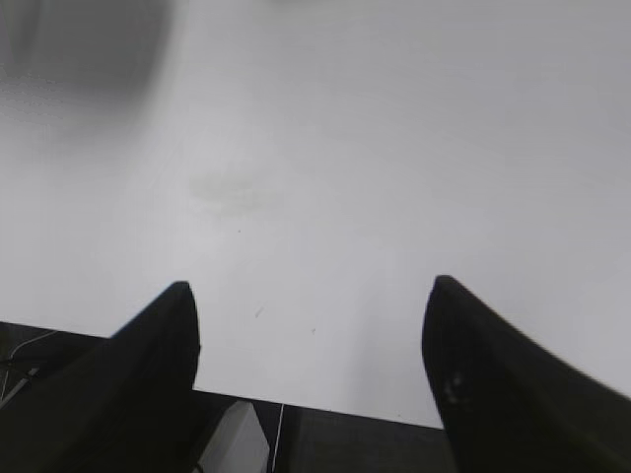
how far the point at [535, 157] from the point at [399, 247]
[A] 11 cm
[B] 18 cm
[C] 27 cm
[D] 43 cm
A
From the camera's point of view, is the point at [325, 27] more than 70 cm away?
[A] Yes
[B] No
B
please estimate depth for the point at [535, 157]
[A] 48 cm
[B] 68 cm
[C] 33 cm
[D] 23 cm
C
